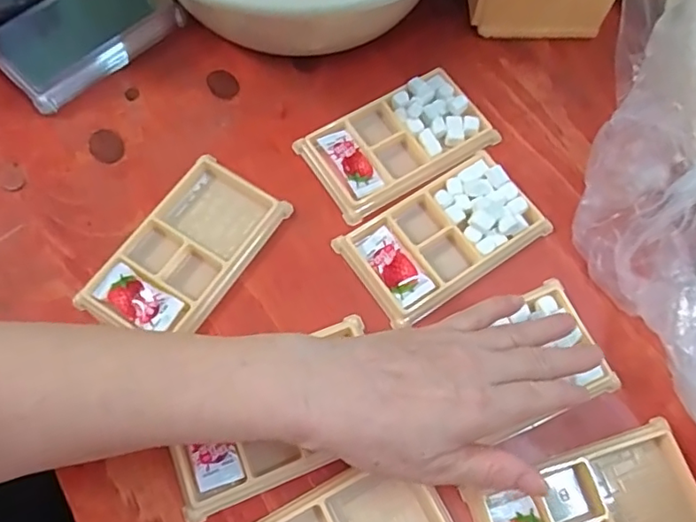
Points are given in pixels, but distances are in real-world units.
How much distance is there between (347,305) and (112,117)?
23.3 cm

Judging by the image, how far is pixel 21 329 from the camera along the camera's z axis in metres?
0.273

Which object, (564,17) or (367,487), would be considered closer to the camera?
(367,487)

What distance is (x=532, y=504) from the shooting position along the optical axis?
0.336 m

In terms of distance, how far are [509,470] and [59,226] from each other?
1.084 ft

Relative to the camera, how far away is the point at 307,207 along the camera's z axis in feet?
1.366

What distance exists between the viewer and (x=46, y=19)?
0.462 metres

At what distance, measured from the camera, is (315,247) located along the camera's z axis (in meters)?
0.401

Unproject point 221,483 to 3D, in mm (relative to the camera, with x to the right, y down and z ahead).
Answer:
(-74, 130, 332)

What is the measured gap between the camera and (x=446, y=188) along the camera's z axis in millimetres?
412

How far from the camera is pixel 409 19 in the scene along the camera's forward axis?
0.471 m

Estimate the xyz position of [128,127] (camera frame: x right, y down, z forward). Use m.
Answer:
(-0.167, -0.101, 0.434)

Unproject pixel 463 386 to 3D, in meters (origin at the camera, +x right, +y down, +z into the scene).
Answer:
(0.058, 0.063, 0.285)

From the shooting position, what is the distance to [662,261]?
367 millimetres

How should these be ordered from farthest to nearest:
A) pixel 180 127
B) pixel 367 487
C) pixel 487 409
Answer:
pixel 180 127
pixel 367 487
pixel 487 409

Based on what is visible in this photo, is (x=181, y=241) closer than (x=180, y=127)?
Yes

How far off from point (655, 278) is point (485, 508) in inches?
7.08

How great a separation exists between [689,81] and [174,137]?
0.352 metres

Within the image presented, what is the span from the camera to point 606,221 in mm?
396

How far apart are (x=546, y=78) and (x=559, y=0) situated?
0.194ft

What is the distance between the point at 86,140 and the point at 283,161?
149mm

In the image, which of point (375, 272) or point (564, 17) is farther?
point (564, 17)

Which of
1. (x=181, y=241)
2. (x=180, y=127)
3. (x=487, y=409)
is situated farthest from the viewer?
(x=180, y=127)
